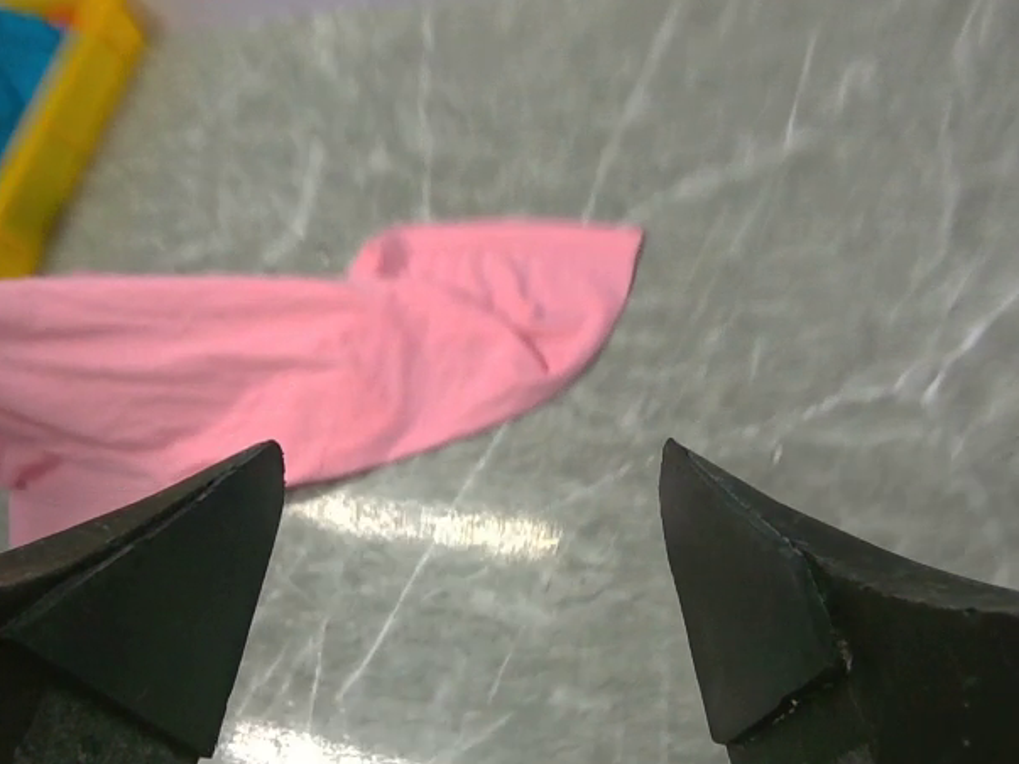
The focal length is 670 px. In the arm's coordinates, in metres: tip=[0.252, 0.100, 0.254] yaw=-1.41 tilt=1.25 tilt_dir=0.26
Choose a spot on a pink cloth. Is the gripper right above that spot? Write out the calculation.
Pink cloth: pixel (93, 389)
Where the gripper would land: (617, 565)
Gap right in the picture ≈ -0.356 m
Gap up in the picture ≈ 0.126 m
Picture right, in the arm's axes = (cos(yaw), sin(yaw)) = (cos(-1.41), sin(-1.41)) = (0.160, -0.987)
Picture up, in the arm's axes = (-sin(yaw), cos(yaw)) = (0.987, 0.160)
Move = gap right * picture right + gap up * picture up = -0.356 * (0.160, -0.987) + 0.126 * (0.987, 0.160) = (0.067, 0.372) m
Goal = tip + move = (0.252, 0.100) + (0.067, 0.372) = (0.319, 0.472) m
Length of the move = sqrt(0.067^2 + 0.372^2) = 0.378 m
Lined up (within 0.02 m)? 0.378 >= 0.02, so no
